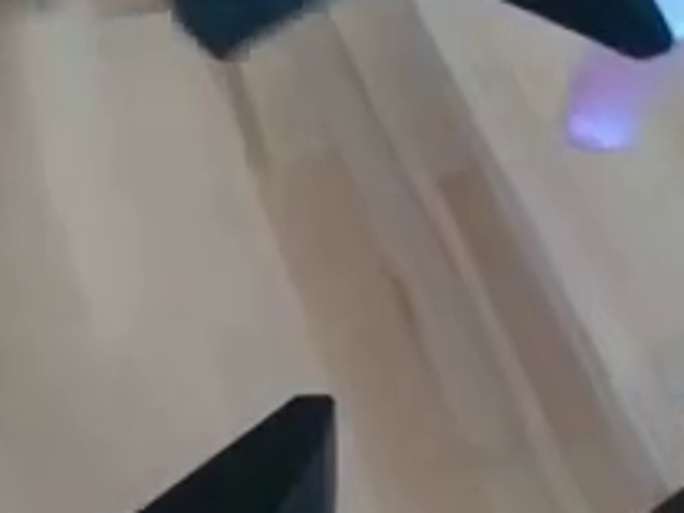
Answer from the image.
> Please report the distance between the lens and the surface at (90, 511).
About 43.7 cm
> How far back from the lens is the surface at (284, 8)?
About 20.2 cm
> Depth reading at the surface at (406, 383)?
About 49.6 cm
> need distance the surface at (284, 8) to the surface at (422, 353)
About 32.2 cm
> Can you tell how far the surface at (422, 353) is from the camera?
About 50.6 cm
